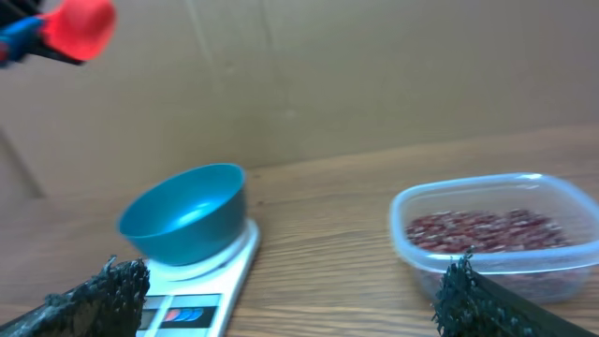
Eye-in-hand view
Q1. More than 0.063 meters wide: is that true of the blue bowl located at <171, 237>? Reply YES or NO.
A1. YES.

Q2. From the camera's point of view, is the blue bowl located at <171, 237> or the red scoop located at <78, 29> farther away?
A2. The blue bowl sits farther back.

